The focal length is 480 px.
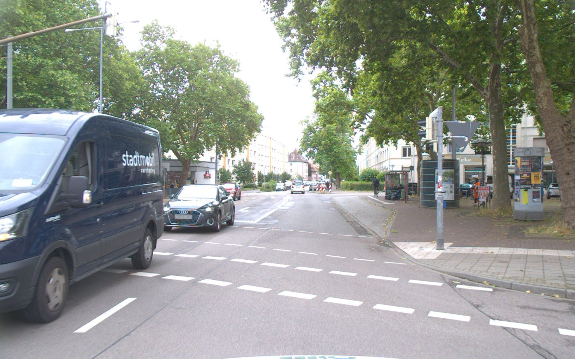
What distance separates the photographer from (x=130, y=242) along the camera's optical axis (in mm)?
7463

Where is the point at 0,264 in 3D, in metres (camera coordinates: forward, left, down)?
(4.27, 2.58, 0.74)

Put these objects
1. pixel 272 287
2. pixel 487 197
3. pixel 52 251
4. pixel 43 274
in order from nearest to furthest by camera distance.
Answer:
pixel 43 274 < pixel 52 251 < pixel 272 287 < pixel 487 197

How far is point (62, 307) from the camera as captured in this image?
17.4ft

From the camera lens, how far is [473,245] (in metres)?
12.5

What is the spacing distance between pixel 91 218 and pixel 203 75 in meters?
46.4

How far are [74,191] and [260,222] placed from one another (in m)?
14.7

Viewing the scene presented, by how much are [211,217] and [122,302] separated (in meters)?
8.38

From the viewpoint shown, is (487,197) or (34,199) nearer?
(34,199)

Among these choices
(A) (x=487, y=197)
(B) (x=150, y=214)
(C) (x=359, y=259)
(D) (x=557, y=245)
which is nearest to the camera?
(B) (x=150, y=214)

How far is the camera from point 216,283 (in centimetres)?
751

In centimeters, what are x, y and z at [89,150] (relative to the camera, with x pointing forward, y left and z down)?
(655, 275, -34)

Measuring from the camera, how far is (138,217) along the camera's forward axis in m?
7.77

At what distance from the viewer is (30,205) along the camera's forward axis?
4.93 m

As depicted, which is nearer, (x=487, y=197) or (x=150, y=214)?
(x=150, y=214)

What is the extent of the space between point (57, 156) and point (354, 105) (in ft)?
104

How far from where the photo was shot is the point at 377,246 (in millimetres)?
13135

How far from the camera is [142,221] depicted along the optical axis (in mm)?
7955

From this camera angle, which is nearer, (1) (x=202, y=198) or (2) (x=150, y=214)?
(2) (x=150, y=214)

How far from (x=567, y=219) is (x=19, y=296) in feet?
49.8

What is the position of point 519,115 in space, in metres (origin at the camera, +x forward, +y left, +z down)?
(29.16, -13.68, -3.49)

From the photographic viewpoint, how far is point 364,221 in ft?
71.8

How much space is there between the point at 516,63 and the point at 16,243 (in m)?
21.1
